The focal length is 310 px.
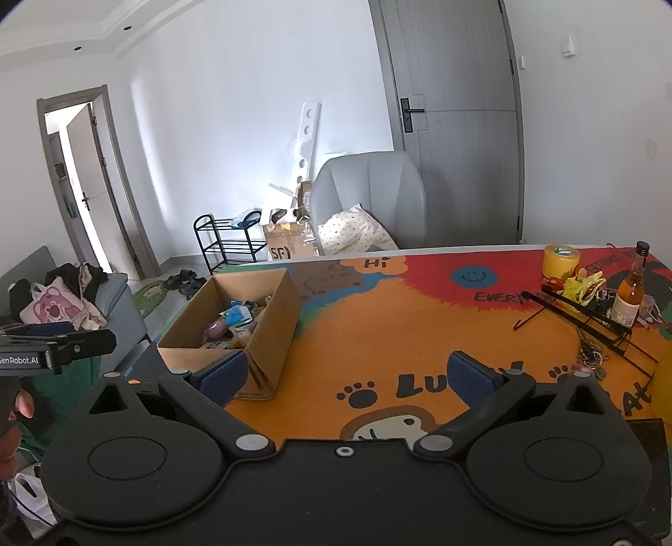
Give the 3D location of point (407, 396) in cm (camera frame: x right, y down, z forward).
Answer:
(7.9, 15.0, 37.2)

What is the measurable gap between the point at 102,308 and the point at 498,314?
1870mm

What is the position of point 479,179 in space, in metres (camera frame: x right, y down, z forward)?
(0.900, -0.653, 1.890)

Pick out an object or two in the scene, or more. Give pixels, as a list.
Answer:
- black wire stand (588, 319)

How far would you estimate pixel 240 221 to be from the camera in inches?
82.09

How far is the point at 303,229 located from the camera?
2.04m

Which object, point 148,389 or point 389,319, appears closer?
point 148,389

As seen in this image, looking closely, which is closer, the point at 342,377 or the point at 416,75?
the point at 342,377

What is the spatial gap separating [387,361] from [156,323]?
85.83 inches

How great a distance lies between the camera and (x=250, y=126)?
204.0 centimetres

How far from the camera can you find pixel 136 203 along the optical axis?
248.1 cm

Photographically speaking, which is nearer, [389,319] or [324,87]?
[389,319]

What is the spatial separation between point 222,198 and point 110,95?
1.70 m

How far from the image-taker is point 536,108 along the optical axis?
4.324ft

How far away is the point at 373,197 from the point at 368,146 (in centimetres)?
89.9

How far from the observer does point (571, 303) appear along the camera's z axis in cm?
42.6

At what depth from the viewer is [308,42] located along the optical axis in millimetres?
1654

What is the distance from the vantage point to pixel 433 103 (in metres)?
1.71
